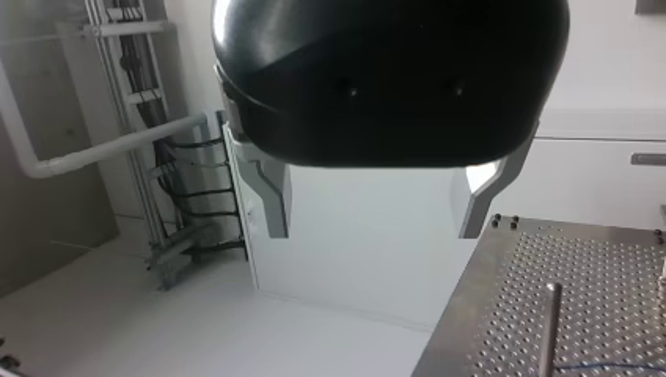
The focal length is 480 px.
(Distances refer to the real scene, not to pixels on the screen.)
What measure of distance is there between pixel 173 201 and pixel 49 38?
3.182ft

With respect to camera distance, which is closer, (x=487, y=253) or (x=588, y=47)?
(x=487, y=253)

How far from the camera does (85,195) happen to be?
7.906 ft

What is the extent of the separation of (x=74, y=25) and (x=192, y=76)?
71.1cm

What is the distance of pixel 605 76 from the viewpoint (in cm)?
127.3

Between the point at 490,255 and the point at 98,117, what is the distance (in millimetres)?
2186

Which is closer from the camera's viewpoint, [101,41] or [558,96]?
[558,96]

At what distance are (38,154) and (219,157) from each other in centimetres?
92.6

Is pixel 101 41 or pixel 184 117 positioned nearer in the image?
pixel 101 41

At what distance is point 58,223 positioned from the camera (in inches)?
91.02

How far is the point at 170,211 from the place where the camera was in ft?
6.95

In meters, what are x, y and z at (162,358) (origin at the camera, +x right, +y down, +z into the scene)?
(-0.589, 0.520, 1.603)

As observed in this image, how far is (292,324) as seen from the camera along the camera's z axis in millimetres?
1718

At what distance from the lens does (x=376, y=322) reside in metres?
1.69

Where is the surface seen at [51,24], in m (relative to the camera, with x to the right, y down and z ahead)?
(-1.299, -0.809, 2.158)

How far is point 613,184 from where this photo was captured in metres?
1.19

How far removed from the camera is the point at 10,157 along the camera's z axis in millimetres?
2090
